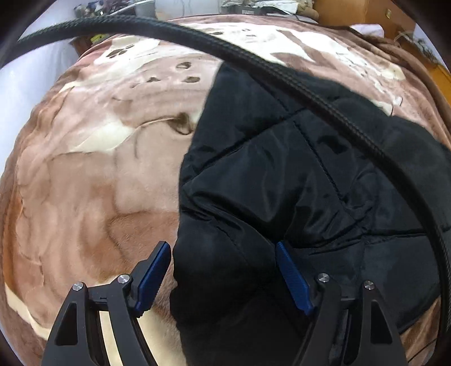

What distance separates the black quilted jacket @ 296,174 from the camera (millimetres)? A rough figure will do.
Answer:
The picture puts the black quilted jacket @ 296,174 at a depth of 128 millimeters.
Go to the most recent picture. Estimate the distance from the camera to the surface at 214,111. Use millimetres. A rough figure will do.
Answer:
Seen from the camera, the surface at 214,111 lies at a depth of 144 millimeters.
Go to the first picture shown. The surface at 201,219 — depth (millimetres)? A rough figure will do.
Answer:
The camera's distance to the surface at 201,219 comes out to 129 millimeters.
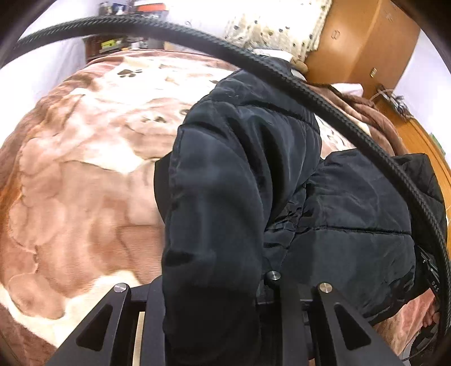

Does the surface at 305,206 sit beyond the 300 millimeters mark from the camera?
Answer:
nope
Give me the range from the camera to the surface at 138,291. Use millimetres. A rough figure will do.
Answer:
The surface at 138,291 appears at a camera distance of 65 millimeters.
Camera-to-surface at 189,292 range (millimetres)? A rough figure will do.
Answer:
Measured from the camera, the surface at 189,292 is 54 millimeters away.
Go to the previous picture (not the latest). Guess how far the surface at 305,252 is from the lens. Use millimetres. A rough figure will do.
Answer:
The depth of the surface at 305,252 is 121 millimeters.
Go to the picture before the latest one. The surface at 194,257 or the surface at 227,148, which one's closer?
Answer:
Between the surface at 227,148 and the surface at 194,257, the one more in the foreground is the surface at 194,257.
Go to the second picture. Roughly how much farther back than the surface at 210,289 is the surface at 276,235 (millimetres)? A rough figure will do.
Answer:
The depth offset of the surface at 276,235 relative to the surface at 210,289 is 76 millimeters.
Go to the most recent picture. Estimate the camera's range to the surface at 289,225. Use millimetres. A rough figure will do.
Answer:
The camera is separated from the surface at 289,225 by 134 millimeters.
